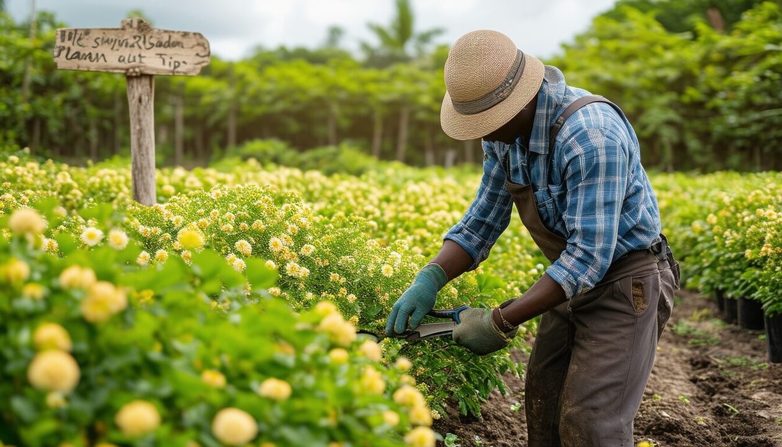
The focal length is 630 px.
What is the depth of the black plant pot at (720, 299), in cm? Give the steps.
Edges: (719, 289), (721, 312)
Real span ≈ 20.7 cm
Apparent span = √((721 − 719)² + (312 − 289)²) = 23 px
Depth = focal length × real span / apparent span = 630 × 20.7 / 23 = 567.0 cm
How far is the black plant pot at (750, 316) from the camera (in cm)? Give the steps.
Edges: (750, 298), (750, 330)
Real span ≈ 24.5 cm
Apparent span = 330 − 298 = 32 px
Depth = focal length × real span / apparent span = 630 × 24.5 / 32 = 482.3 cm
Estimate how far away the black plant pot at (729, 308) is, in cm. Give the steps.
Edges: (730, 297), (729, 323)
Real span ≈ 22.2 cm
Apparent span = √((730 − 729)² + (323 − 297)²) = 26 px
Depth = focal length × real span / apparent span = 630 × 22.2 / 26 = 537.9 cm
